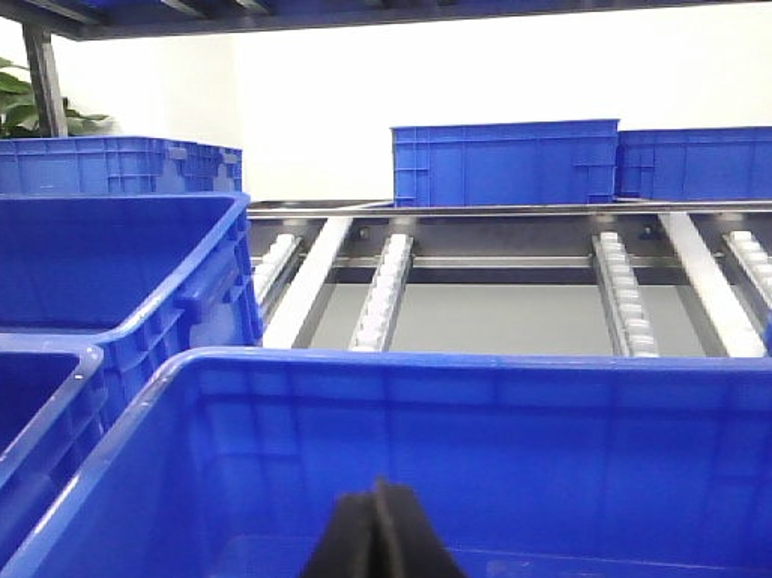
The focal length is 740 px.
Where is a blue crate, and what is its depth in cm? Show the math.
Location: (520, 164)
Endpoints: (396, 165), (615, 161)
Size in pixels = sqrt((615 - 396)^2 + (165 - 161)^2) = 219 px
Real size ≈ 41.2 cm
Depth = focal length * real size / size in pixels = 740 * 41.2 / 219 = 139.2 cm
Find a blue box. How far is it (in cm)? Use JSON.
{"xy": [89, 164], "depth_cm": 147.8}
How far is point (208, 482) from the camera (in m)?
0.521
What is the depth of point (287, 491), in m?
0.533
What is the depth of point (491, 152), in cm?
142.6
